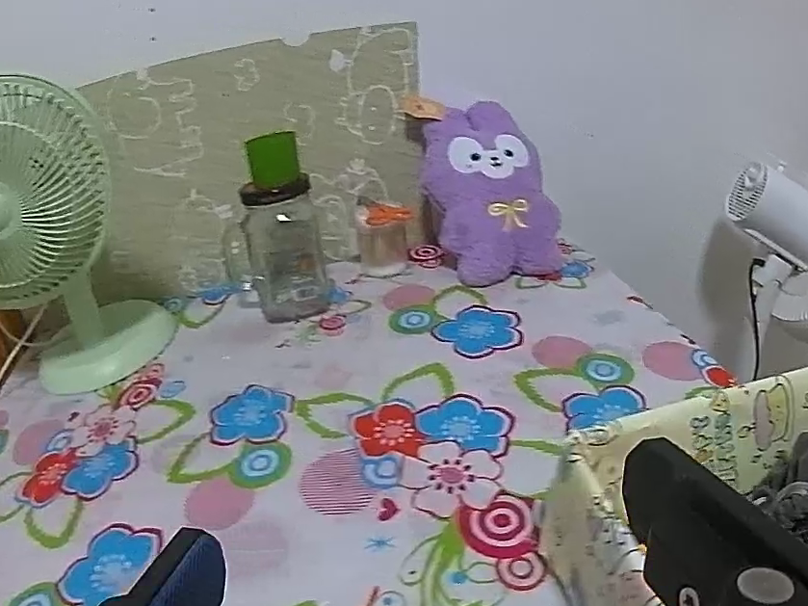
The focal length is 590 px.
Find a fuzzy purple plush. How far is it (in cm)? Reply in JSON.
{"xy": [500, 223], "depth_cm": 60.6}
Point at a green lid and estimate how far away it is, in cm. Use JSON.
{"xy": [270, 154], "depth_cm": 51.3}
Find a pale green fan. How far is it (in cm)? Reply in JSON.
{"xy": [8, 180], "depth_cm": 35.0}
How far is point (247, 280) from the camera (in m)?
0.690
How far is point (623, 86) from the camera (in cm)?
71.3
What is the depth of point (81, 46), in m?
0.485
